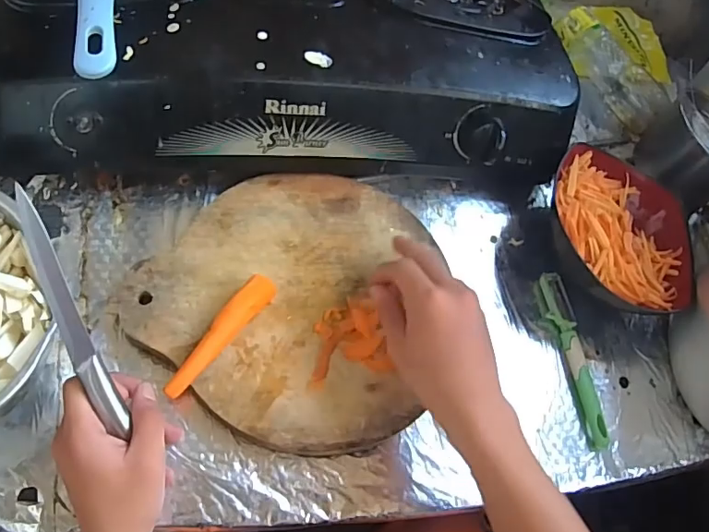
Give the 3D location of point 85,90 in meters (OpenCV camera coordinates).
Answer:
(-0.213, -0.144, 0.402)

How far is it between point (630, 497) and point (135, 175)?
1.16m

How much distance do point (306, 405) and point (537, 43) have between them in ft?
1.42

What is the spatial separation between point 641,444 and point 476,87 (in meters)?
0.37

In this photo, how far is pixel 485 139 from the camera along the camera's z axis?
1.623 ft

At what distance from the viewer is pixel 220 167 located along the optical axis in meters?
0.51

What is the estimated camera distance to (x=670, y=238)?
548 millimetres

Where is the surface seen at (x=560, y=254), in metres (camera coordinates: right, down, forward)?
(0.195, -0.013, 0.513)

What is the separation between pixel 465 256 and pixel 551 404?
15.8 cm

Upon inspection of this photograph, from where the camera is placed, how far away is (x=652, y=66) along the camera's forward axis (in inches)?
31.14

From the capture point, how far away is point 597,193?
544mm

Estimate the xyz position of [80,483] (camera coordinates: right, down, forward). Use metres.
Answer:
(-0.167, 0.131, 0.298)

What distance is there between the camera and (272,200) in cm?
48.1

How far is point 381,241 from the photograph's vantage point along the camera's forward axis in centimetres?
48.9

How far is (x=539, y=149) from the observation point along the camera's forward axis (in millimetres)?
540

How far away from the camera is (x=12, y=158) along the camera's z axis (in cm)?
43.6
